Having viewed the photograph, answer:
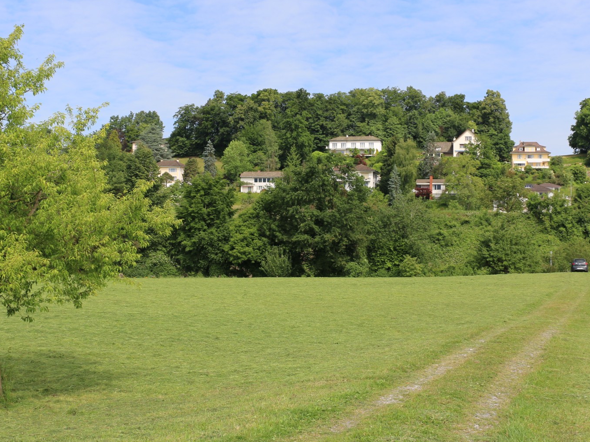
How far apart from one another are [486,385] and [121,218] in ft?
31.2

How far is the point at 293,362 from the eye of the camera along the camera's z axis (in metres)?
18.4

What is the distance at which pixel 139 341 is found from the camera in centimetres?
2330

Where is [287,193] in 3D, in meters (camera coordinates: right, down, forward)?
(-0.87, -3.09, 65.64)

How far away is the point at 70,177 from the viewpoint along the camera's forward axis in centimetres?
1409

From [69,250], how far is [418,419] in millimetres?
8710

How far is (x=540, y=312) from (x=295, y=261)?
133 feet

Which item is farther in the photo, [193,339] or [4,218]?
[193,339]

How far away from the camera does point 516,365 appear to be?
15534 mm

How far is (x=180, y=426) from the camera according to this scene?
10061 millimetres

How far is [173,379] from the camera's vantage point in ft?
55.1

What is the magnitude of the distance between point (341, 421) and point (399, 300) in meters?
26.8

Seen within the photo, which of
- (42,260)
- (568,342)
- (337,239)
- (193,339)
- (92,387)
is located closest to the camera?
(42,260)

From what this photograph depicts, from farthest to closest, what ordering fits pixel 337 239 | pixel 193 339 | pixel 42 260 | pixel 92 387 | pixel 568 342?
1. pixel 337 239
2. pixel 193 339
3. pixel 568 342
4. pixel 92 387
5. pixel 42 260

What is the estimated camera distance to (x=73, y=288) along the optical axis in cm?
1416

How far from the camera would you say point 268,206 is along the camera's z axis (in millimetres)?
68779

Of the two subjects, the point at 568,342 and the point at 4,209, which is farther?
the point at 568,342

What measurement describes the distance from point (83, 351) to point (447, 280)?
33746 mm

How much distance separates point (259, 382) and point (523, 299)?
23100 mm

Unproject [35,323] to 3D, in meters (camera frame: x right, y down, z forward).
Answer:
(-11.92, 4.70, 26.68)

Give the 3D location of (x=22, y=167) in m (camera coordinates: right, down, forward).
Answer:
(-5.99, -1.18, 12.69)

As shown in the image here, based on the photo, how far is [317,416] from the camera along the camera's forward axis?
33.1ft

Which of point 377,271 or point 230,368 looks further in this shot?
point 377,271
